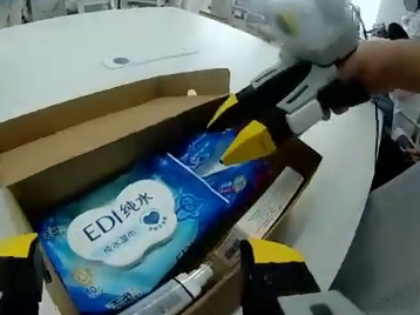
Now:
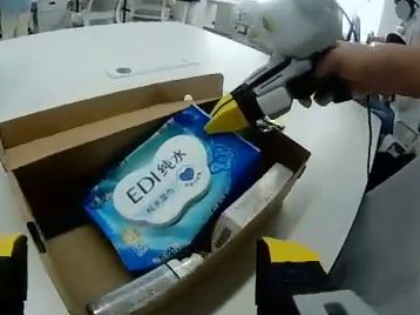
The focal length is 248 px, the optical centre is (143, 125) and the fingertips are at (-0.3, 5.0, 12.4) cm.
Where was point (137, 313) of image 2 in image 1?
out of view
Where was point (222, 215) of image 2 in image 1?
[234, 227]
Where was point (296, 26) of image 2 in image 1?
[318, 31]
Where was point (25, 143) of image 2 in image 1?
[20, 147]
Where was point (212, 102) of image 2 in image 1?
[220, 100]
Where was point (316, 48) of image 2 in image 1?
[338, 54]
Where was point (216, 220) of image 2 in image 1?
[227, 231]
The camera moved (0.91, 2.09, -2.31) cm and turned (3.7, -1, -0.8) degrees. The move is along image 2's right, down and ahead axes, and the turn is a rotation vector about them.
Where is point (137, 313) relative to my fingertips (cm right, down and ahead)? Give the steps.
Match in image 1: out of view, so can't triangulate
Depth ~ 13.0 cm
Right of the camera ~ -0.4 cm
Down from the camera ~ 12.4 cm
From the fingertips = (right, down, depth) - fingertips = (-0.4, 12.4, 13.0) - (-0.3, 5.0, 12.4) = (-0.1, 7.4, 0.6) cm
Would the fingertips close on that exact spot? no
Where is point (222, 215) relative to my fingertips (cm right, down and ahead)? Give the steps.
Match in image 1: (234, 227)
Lens distortion: too large to triangulate
Depth ~ 20.8 cm
Right of the camera ~ 7.2 cm
Down from the camera ~ 8.2 cm
From the fingertips = (right, down, depth) - fingertips = (7.2, 8.2, 20.8) - (-0.3, 5.0, 12.4) = (7.5, 3.2, 8.4) cm
Would the fingertips close on that exact spot? no
